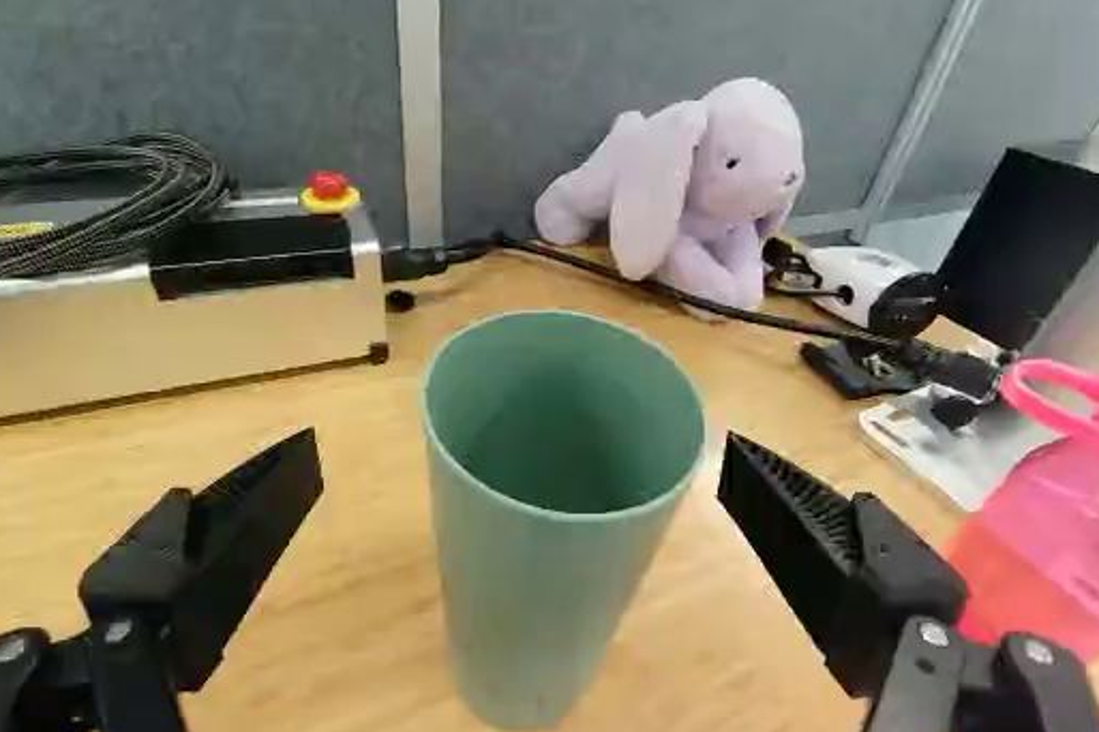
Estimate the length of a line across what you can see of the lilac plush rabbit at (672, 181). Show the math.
Real span ≈ 16.4 cm
Endpoints: (639, 279), (703, 95)
Span in the image = √((703 - 639)² + (279 - 95)²) = 195 px
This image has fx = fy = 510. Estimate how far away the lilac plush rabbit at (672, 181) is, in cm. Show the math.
Depth = focal length × real span / span in the image = 510 × 16.4 / 195 = 42.9 cm
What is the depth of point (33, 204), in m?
0.351
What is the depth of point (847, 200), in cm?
92.5
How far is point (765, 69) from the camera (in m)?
0.681
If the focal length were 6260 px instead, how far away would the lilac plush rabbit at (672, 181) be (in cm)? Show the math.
Depth = focal length × real span / span in the image = 6260 × 16.4 / 195 = 526.5 cm
